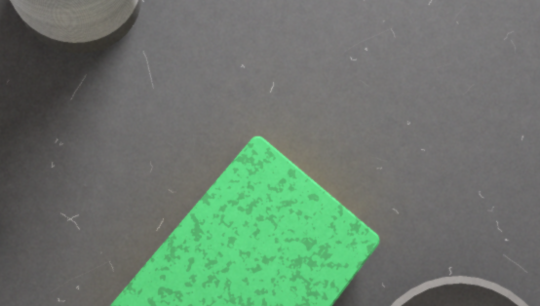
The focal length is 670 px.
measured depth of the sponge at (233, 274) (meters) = 0.260
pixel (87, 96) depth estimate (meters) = 0.289
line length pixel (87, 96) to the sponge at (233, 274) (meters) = 0.101
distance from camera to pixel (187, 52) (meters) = 0.299
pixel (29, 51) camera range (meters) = 0.289
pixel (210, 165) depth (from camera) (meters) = 0.293
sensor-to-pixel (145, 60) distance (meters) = 0.296
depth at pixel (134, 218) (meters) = 0.285
